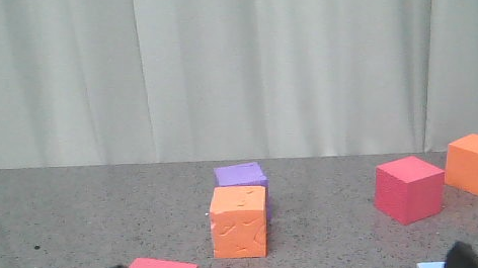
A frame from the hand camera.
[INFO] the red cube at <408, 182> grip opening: 8.2 centimeters
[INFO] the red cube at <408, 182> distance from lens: 59.4 centimeters
